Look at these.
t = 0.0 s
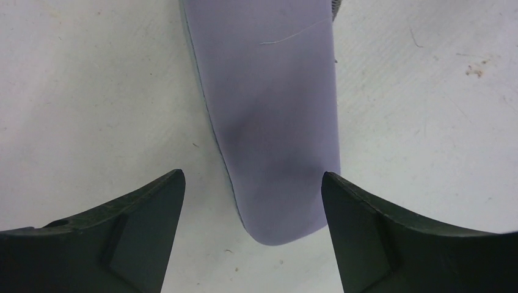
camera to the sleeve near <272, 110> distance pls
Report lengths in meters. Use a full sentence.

The range from the camera to the sleeve near <272, 110> is 0.165 m.

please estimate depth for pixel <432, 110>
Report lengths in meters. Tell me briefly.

Looking through the camera, pixel <432, 110> is about 0.210 m away.

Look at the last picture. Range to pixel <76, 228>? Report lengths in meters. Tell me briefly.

The distance between the lens and pixel <76, 228> is 0.069 m.

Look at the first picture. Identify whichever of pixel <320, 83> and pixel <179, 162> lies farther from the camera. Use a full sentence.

Of pixel <320, 83> and pixel <179, 162>, the one farther from the camera is pixel <179, 162>.

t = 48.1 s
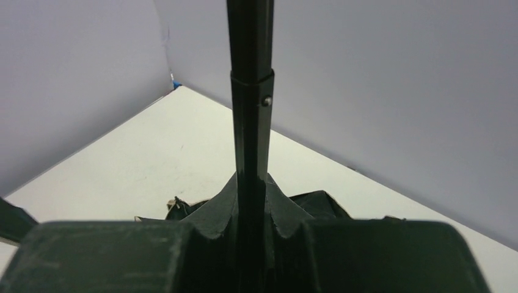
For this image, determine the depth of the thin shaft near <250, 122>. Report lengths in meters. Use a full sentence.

The picture puts the thin shaft near <250, 122> at a depth of 0.063 m.

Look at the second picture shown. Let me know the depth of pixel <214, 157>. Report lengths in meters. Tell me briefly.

The picture puts pixel <214, 157> at a depth of 0.652 m.

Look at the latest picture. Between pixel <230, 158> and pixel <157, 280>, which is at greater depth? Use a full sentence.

Of pixel <230, 158> and pixel <157, 280>, the more distant from the viewpoint is pixel <230, 158>.

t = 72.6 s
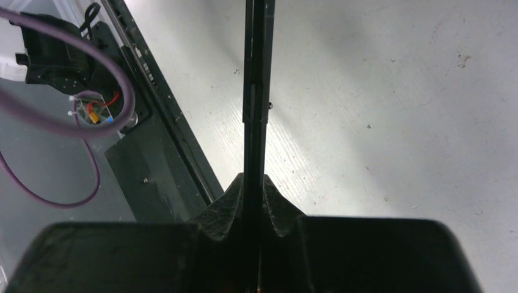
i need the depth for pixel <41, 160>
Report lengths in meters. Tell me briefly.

The picture puts pixel <41, 160> at a depth of 0.524 m.

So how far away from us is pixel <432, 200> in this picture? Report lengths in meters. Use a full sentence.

From where the picture was taken, pixel <432, 200> is about 0.316 m away.

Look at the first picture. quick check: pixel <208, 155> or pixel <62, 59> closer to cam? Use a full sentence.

In the comparison between pixel <208, 155> and pixel <62, 59>, the closer to the camera is pixel <62, 59>.

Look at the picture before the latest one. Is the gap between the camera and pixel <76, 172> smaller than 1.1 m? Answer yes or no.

Yes

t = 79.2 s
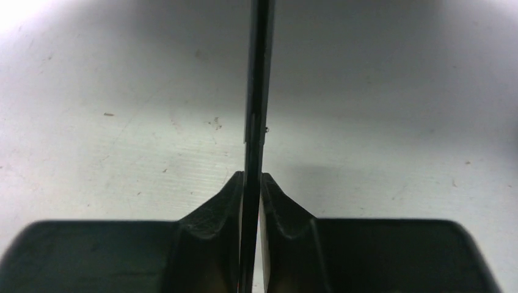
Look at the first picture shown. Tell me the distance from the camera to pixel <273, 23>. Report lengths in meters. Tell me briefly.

By my estimate, pixel <273, 23> is 0.143 m from the camera.

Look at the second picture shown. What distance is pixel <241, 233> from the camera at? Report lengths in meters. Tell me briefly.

The depth at pixel <241, 233> is 0.092 m.

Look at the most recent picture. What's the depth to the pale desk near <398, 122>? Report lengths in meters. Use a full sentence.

Along the camera's viewing axis, the pale desk near <398, 122> is 0.290 m out.

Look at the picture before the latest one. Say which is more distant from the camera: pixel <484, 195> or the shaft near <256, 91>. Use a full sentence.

Given pixel <484, 195> and the shaft near <256, 91>, the farther one from the lens is pixel <484, 195>.

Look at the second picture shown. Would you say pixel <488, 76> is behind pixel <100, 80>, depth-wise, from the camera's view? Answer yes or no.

No

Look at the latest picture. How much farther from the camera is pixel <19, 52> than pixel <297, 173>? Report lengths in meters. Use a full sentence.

Compared with pixel <297, 173>, pixel <19, 52> is farther from the lens by 0.068 m.

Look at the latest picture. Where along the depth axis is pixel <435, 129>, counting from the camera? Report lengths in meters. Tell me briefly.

The depth at pixel <435, 129> is 0.286 m.

